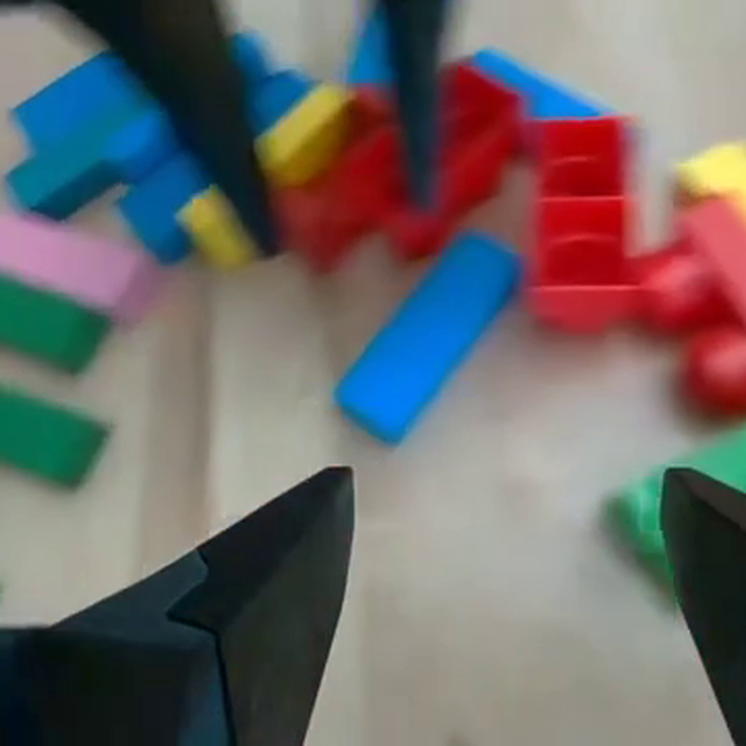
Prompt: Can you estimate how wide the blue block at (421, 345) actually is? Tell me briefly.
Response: That'd be about 2.7 cm.

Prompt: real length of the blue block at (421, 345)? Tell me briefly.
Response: My estimate is 7.6 cm.

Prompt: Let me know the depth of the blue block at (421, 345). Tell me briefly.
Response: Maybe 22.2 cm.

